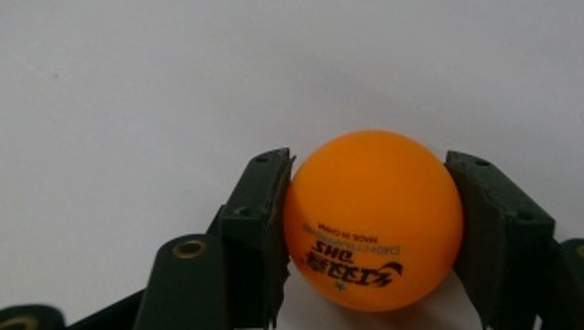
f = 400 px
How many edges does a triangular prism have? A triangular prism has nine edges.
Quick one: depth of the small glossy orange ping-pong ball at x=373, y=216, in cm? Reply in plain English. About 6.4 centimetres from the camera.
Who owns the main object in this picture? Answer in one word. Unknown
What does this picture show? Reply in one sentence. An orange ping-pong ball with dark printing is held between two dark gripper jaws.
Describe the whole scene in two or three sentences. Two dark gripper jaws come in from the lower part of the picture and hold an orange ping-pong ball between them. The ball has dark printed markings that appear upside down. Behind it is a plain, pale surface with nothing else on it.
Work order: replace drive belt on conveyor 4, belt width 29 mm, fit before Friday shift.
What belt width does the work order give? The work order gives a belt width of 29 mm.
